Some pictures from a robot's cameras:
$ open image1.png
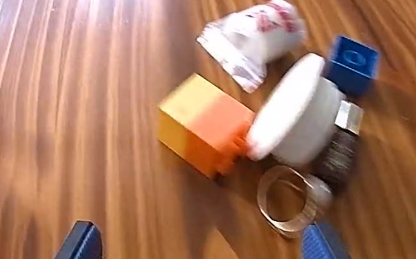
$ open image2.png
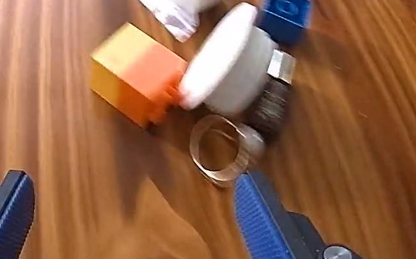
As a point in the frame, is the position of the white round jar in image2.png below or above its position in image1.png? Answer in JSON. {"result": "above"}
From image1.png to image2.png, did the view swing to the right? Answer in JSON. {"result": "yes"}
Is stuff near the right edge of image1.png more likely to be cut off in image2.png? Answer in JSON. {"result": "no"}
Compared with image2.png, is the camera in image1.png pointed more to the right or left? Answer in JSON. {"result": "left"}
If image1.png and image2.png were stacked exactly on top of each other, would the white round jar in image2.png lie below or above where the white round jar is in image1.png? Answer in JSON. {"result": "above"}
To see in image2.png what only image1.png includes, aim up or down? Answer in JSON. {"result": "up"}
